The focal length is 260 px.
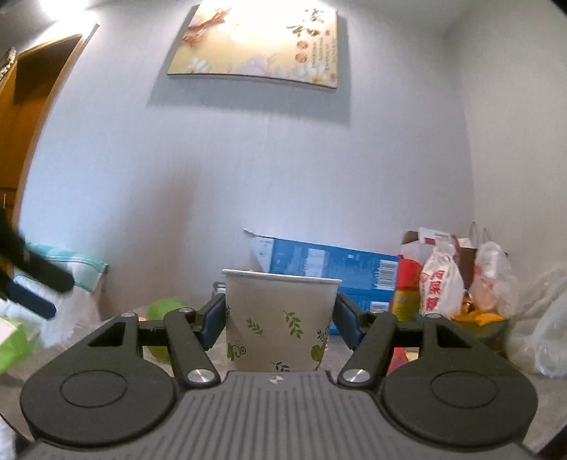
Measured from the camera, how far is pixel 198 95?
0.874 meters

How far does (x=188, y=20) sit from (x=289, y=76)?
668 millimetres

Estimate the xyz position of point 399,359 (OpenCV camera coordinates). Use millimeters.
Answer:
(152, 157, 289)

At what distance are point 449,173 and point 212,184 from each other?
94.8 cm

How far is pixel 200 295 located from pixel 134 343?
0.795m

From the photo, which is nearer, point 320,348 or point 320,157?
point 320,348

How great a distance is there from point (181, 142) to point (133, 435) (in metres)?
0.960

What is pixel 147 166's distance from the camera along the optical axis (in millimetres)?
837

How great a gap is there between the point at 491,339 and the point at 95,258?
3.763 ft

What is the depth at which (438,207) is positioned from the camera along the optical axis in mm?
914

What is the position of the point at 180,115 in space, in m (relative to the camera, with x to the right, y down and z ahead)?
(-0.376, -0.454, 0.862)

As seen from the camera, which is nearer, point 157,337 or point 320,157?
point 157,337

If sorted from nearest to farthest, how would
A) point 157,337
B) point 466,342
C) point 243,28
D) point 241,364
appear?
1. point 466,342
2. point 157,337
3. point 241,364
4. point 243,28

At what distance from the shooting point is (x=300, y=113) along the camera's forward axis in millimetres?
897

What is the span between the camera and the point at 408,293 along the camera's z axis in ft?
2.031

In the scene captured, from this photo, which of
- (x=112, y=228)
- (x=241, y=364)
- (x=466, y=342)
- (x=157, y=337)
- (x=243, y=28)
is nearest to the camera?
(x=466, y=342)

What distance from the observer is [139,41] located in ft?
2.900

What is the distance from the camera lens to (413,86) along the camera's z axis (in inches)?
37.72

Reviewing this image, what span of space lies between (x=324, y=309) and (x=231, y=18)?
1.325m

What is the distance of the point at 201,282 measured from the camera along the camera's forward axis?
2.688 feet

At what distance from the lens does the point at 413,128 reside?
3.066 feet

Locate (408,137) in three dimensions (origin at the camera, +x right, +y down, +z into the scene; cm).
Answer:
(51.3, -40.5, 92.8)

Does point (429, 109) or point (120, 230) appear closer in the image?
point (120, 230)
